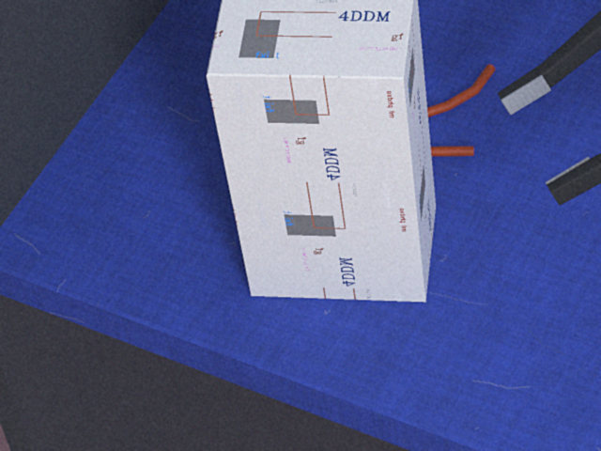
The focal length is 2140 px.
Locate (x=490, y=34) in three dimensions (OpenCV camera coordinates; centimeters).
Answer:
(11.5, -11.6, 129.9)

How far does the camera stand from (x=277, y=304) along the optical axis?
1.187 metres

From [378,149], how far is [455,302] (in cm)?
13.2

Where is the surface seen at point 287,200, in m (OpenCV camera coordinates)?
(-0.007, -0.013, 1.122)

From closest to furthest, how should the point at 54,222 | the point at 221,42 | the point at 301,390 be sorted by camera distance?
the point at 221,42 → the point at 301,390 → the point at 54,222

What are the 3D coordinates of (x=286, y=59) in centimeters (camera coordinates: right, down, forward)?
(-0.7, -8.2, 105.2)

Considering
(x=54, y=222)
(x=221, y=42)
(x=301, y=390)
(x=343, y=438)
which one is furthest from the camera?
(x=343, y=438)

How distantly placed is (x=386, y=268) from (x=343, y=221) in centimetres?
4.4

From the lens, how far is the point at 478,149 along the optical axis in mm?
1242

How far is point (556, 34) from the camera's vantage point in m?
1.293

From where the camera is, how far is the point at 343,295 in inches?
46.51

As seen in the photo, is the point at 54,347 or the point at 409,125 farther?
the point at 54,347

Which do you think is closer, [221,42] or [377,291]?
[221,42]

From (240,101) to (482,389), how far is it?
0.684 ft

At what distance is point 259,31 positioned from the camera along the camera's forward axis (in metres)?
1.067

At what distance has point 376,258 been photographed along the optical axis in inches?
45.34

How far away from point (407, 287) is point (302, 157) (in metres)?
0.117

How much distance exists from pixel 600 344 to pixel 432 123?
186 millimetres

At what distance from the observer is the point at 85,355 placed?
139.6 centimetres

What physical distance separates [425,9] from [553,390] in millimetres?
293

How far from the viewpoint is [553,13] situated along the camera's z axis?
1.304 metres

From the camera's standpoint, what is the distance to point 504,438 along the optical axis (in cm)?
111.7

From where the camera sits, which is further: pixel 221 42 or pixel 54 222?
pixel 54 222
